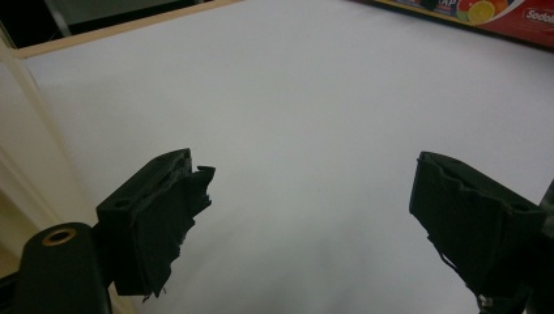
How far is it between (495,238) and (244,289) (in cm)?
12.9

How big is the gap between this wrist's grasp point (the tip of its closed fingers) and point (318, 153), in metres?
0.128

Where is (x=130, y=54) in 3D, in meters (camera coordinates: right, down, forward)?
(-0.193, -0.135, 0.369)

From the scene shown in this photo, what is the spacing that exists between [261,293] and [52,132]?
0.227 m

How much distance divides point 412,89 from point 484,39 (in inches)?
7.70

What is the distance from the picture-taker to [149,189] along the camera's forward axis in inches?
2.90

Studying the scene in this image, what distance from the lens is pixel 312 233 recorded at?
18.5cm

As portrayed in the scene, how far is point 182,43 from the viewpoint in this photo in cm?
39.0

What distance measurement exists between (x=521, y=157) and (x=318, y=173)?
0.171 m

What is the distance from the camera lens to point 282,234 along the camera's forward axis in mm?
184

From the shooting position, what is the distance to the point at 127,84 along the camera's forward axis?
316 mm

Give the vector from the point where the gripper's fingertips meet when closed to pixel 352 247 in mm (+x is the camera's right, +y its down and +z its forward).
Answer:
(37, 55, 66)

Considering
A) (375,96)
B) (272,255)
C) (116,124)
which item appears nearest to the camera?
(272,255)

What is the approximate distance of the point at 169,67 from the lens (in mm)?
343

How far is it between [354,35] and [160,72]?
10.66 inches

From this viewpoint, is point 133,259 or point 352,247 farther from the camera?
point 352,247

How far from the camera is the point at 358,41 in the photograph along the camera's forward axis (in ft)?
1.295

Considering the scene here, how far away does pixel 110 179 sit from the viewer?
0.218 metres

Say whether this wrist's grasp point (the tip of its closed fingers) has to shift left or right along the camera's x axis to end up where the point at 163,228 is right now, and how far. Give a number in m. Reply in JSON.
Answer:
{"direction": "left", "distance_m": 0.041}

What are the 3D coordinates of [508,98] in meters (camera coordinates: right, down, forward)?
(0.242, -0.061, 0.294)

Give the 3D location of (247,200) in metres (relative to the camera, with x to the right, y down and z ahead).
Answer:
(-0.021, 0.031, 0.203)

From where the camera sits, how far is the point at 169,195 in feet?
0.262

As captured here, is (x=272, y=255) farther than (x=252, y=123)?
No

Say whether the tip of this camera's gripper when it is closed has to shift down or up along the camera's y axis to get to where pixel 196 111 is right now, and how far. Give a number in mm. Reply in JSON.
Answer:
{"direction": "up", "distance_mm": 47}

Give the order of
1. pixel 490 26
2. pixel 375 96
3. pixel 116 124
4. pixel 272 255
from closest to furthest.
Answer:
1. pixel 272 255
2. pixel 116 124
3. pixel 375 96
4. pixel 490 26

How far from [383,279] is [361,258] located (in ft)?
0.054
